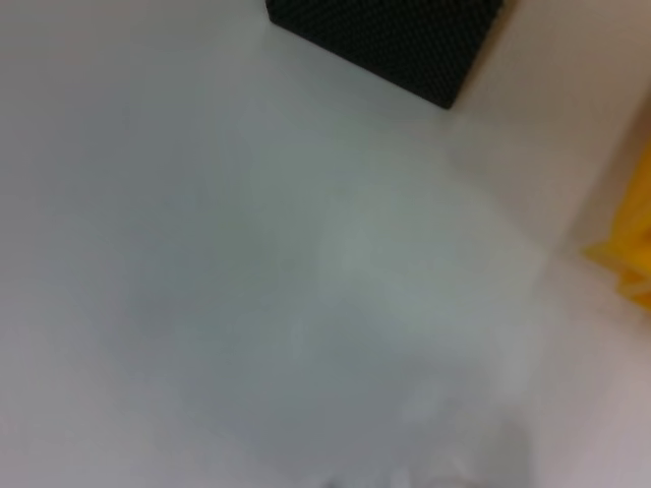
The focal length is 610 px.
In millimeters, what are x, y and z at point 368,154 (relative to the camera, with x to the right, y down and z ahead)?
(12, -31, 211)

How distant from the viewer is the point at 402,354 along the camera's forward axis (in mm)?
203

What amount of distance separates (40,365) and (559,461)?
0.172m

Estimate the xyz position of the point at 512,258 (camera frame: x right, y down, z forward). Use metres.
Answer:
(0.060, 0.004, 0.206)

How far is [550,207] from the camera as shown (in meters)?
0.207

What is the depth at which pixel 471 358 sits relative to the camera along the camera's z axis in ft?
0.664

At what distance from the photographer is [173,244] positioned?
20.9 centimetres

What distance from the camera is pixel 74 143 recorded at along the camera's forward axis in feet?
0.702

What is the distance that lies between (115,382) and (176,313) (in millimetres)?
30

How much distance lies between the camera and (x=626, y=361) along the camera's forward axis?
201 mm

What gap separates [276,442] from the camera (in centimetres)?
20.1

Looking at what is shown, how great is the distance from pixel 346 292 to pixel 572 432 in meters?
0.085

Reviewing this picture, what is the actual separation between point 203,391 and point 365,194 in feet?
0.278

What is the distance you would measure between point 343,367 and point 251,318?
3.4 cm

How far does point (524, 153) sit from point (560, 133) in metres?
0.014

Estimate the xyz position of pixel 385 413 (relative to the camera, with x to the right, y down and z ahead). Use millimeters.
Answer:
(17, 55, 201)

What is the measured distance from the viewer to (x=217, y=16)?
0.217 m

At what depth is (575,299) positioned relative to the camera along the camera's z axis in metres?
0.204
